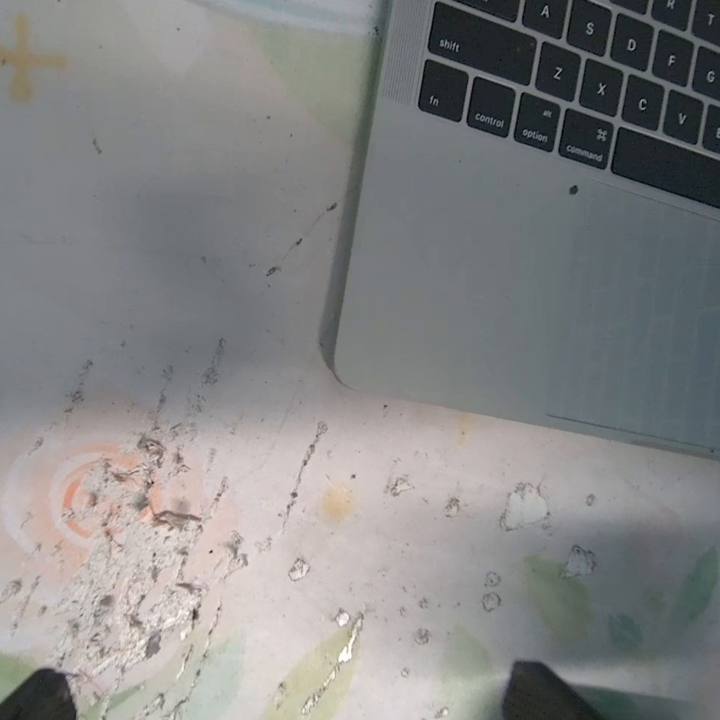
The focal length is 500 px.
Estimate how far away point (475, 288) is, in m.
0.18
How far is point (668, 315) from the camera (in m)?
0.20
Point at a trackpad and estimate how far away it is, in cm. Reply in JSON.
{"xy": [698, 310], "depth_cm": 20.2}
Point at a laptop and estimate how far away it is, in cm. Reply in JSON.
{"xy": [684, 189], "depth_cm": 19.6}
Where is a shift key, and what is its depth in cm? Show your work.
Pixel: (480, 44)
Edges: (432, 26), (533, 63)
Span in pixels = sqrt((533 - 432)^2 + (63 - 26)^2) = 108 px
Real span ≈ 3.9 cm
Distance = focal length * real span / span in pixels = 500 * 3.9 / 108 = 18.1 cm
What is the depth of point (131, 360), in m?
0.17
